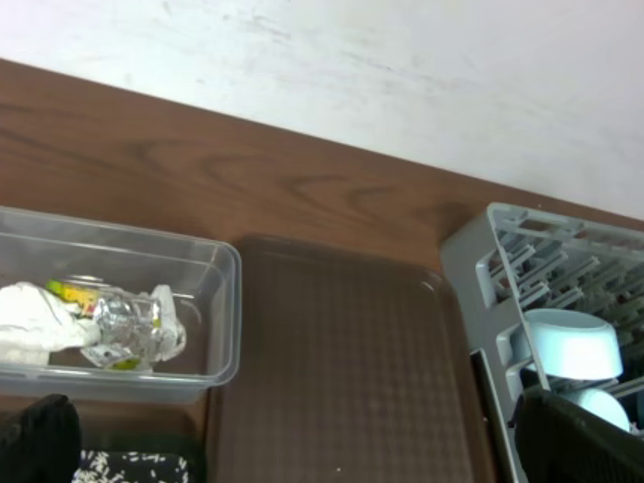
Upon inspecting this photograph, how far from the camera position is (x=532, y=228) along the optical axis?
2.200 feet

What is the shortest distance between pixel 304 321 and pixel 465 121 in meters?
0.382

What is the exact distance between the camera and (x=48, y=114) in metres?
0.563

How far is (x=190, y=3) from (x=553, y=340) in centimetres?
54.3

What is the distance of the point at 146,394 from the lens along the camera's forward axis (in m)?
0.408

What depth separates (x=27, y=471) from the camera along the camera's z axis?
0.075 meters

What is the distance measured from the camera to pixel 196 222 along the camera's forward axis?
0.558 metres

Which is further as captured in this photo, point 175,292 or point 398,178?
point 398,178

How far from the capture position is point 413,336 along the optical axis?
0.581 metres

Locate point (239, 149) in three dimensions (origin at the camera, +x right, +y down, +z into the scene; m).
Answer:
(-0.111, -0.122, 0.645)

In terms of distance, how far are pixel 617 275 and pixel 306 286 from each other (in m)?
0.509

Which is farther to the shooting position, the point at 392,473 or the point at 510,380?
the point at 510,380

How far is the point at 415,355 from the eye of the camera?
566 millimetres

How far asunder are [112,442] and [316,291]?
0.864 feet

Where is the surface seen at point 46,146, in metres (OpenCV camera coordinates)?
(-0.316, -0.109, 0.538)

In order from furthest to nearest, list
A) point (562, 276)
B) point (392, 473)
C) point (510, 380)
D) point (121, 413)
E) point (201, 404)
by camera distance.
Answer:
point (562, 276) → point (510, 380) → point (392, 473) → point (201, 404) → point (121, 413)

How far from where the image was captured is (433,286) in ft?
2.074

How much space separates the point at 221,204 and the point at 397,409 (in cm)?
30.9

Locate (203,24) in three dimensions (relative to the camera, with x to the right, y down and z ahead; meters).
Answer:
(-0.140, -0.256, 0.565)

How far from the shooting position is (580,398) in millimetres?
491

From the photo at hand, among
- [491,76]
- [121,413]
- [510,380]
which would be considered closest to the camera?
[121,413]

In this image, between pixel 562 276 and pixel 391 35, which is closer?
pixel 391 35

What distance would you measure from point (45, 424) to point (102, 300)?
37.5 cm
